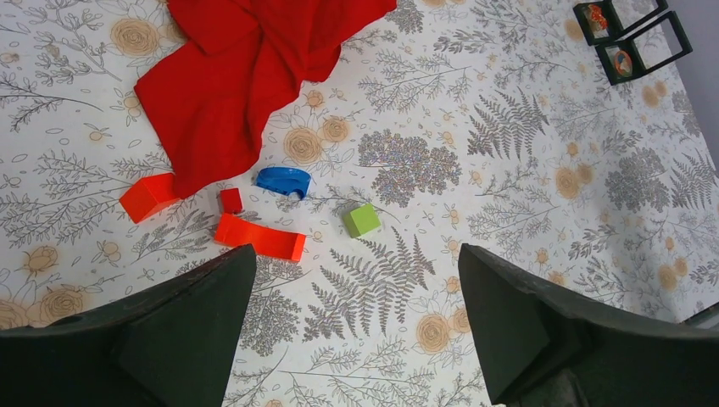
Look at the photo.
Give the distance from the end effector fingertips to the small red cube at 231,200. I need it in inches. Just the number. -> 8.1
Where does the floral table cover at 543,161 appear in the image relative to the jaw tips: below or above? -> above
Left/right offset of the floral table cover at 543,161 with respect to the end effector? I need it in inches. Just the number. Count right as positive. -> +9.7
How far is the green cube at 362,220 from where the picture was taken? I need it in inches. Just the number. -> 13.9
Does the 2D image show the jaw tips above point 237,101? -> no
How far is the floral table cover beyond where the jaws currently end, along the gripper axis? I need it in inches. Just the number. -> 11.1
